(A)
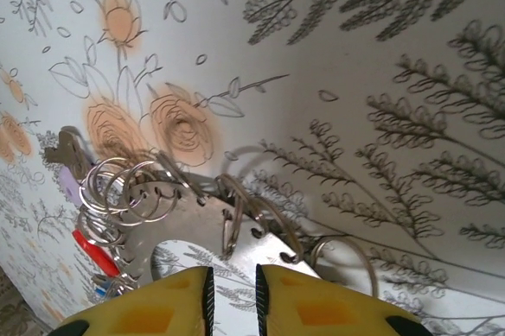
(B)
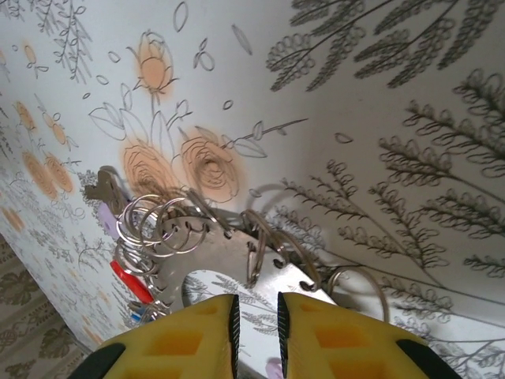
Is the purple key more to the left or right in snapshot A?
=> left
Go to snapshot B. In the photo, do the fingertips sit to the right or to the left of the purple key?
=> right
